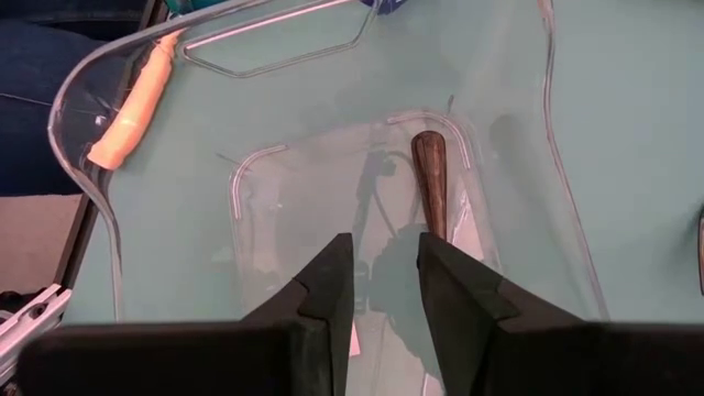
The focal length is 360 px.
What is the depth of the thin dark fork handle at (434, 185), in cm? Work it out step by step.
Physical span ~ 1.5 cm
Endpoints: (418, 185), (446, 185)
Span in the image = 446 - 418 = 28 px
Depth = focal length * physical span / span in the image = 360 * 1.5 / 28 = 19.3 cm
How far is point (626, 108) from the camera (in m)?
0.192
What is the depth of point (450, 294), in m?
0.080
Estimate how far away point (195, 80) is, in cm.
24.5
